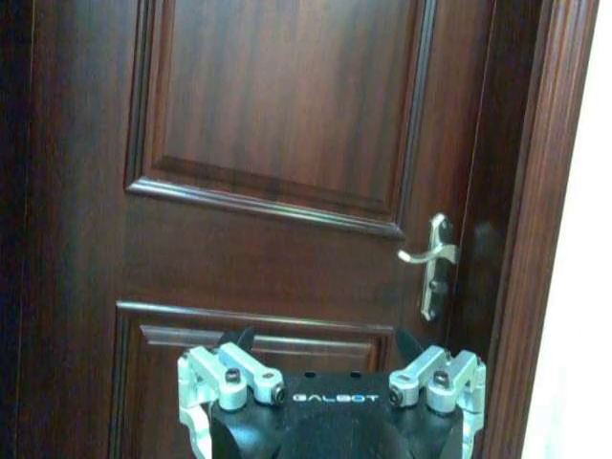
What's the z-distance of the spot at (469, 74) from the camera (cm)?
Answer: 55 cm.
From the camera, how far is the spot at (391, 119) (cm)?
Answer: 53 cm.
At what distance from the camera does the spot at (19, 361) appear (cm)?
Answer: 42 cm.
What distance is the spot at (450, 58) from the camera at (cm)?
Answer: 54 cm.
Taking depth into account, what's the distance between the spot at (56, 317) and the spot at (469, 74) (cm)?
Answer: 72 cm.
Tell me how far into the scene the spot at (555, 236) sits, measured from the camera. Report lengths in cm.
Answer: 48 cm.
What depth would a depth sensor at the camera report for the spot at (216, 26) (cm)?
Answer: 45 cm.
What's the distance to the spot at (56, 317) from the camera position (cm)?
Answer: 43 cm.
